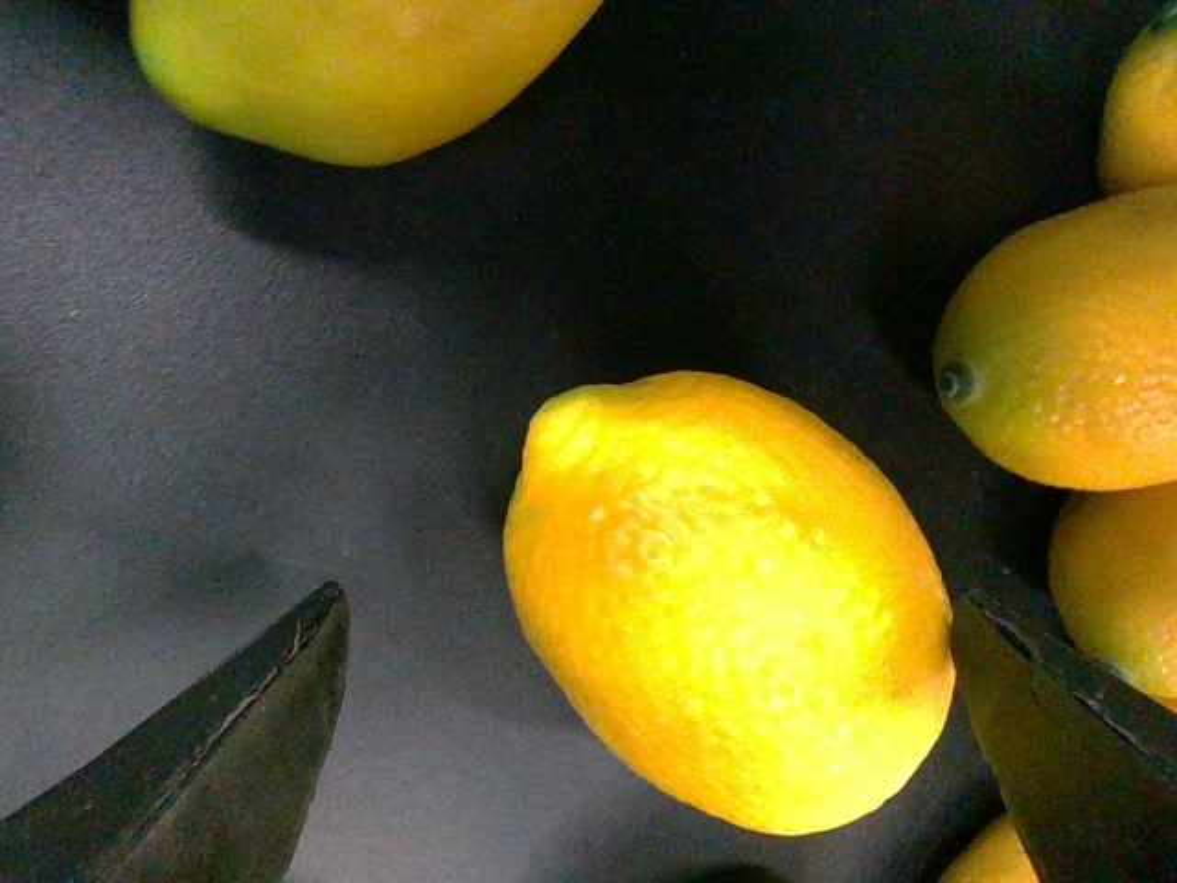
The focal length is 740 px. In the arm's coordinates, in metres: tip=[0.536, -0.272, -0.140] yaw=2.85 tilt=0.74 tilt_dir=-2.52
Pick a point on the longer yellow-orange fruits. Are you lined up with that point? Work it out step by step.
Longer yellow-orange fruits: at (1076, 341)
Where the gripper would land if lowered vertically: (646, 614)
Offset right in the picture: about 0.085 m
Offset up in the picture: about 0.045 m
Picture right, in the arm's axes = (cos(yaw), sin(yaw)) = (cos(2.85), sin(2.85)) = (-0.958, 0.287)
Picture up, in the arm's axes = (-sin(yaw), cos(yaw)) = (-0.287, -0.958)
Move = offset right * picture right + offset up * picture up = 0.085 * (-0.958, 0.287) + 0.045 * (-0.287, -0.958) = (-0.094, -0.019) m
New position = tip + move = (0.536, -0.272) + (-0.094, -0.019) = (0.442, -0.291) m
Distance to move = sqrt((-0.094)^2 + (-0.019)^2) = 0.096 m
Lined up (within 0.02 m)? 0.096 >= 0.02, so no
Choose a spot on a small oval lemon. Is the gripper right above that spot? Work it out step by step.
Small oval lemon: at (725, 591)
Where the gripper would land if lowered vertically: (646, 614)
Offset right in the picture: about 0.004 m
Offset up in the picture: about 0.004 m
Picture right, in the arm's axes = (cos(yaw), sin(yaw)) = (cos(2.85), sin(2.85)) = (-0.958, 0.287)
Picture up, in the arm's axes = (-sin(yaw), cos(yaw)) = (-0.287, -0.958)
Move = offset right * picture right + offset up * picture up = 0.004 * (-0.958, 0.287) + 0.004 * (-0.287, -0.958) = (-0.005, -0.003) m
New position = tip + move = (0.536, -0.272) + (-0.005, -0.003) = (0.531, -0.275) m
Distance to move = sqrt((-0.005)^2 + (-0.003)^2) = 0.006 m
Lined up (within 0.02 m)? 0.006 < 0.02, so yes
